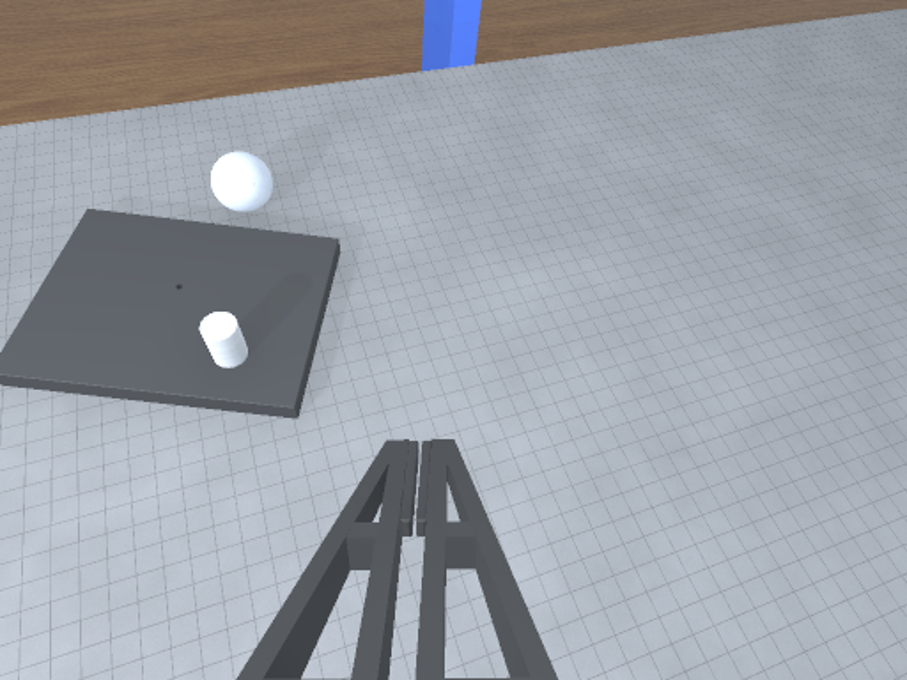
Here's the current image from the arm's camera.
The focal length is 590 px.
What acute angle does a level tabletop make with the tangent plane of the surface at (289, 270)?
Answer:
0 degrees.
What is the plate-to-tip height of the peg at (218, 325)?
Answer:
2.8 cm.
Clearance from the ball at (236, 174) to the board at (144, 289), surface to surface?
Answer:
1.5 cm.
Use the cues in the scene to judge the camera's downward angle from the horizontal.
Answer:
57 degrees.
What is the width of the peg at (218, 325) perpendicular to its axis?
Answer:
1.9 cm.
